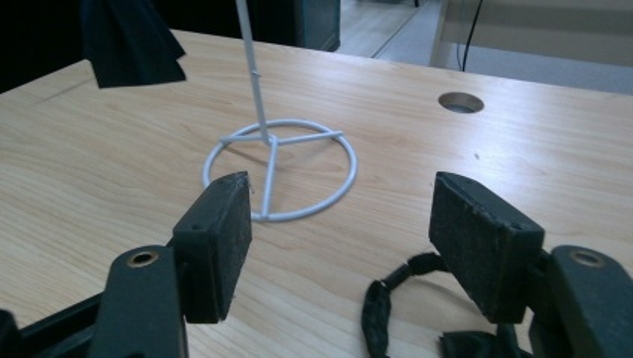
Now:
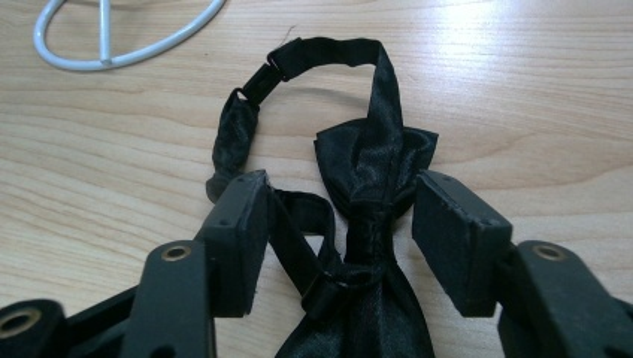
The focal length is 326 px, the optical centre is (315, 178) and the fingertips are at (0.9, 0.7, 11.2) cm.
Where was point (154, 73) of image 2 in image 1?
[299, 235]
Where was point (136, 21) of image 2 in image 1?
[281, 181]
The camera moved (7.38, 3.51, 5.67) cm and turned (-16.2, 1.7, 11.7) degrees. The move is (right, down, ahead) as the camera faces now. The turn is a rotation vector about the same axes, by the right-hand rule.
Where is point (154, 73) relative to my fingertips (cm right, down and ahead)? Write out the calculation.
In image 1: (299, 235)
Lens distortion: small
Corrected for the turn = (299, 235) rotated by (16.2, -1.7, -11.7) degrees = (292, 146)
Disparity in x = 292 - 154 = 138 px
Pixels from centre = 292 - 315 = -23 px
Depth = (focal length * move right - pixels from centre * move ahead) / disparity = (326 * 7.38 - (-23) * 5.67) / 138 = (2405.88 - (-130.41)) / 138 = 2536.29 / 138 = 18.4 cm
Right of the camera = (x - centre x) * depth / focal length = (154 - 315) * 18.4 / 326 = -9.1 cm
Down from the camera = (y - centre y) * depth / focal length = (73 - 178) * 18.4 / 326 = -5.9 cm
From the fingertips = (right, down, depth) - fingertips = (-9.1, -5.9, 18.4) - (0.9, 0.7, 11.2) = (-10.0, -6.6, 7.2) cm
Between the fingers? no
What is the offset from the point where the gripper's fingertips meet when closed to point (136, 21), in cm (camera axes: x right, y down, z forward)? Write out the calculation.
In image 1: (281, 181)
Lens distortion: small
Corrected for the turn = (281, 181) rotated by (16.2, -1.7, -11.7) degrees = (262, 95)
Disparity in x = 262 - 136 = 126 px
Pixels from centre = 262 - 315 = -53 px
Depth = (focal length * move right - pixels from centre * move ahead) / disparity = (326 * 7.38 - (-53) * 5.67) / 126 = (2405.88 - (-300.51)) / 126 = 2706.39 / 126 = 21.5 cm
Right of the camera ≈ -12.0 cm
Down from the camera ≈ -10.5 cm
From the fingertips = (right, down, depth) - fingertips = (-12.0, -10.5, 21.5) - (0.9, 0.7, 11.2) = (-12.9, -11.2, 10.3) cm
Between the fingers? no
